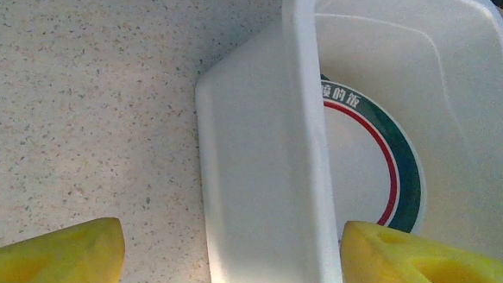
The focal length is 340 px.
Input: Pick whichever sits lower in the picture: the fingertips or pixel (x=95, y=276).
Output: Pixel (x=95, y=276)
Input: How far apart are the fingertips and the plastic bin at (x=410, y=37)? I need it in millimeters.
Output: Around 264 mm
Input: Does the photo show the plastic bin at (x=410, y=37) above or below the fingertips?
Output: Above
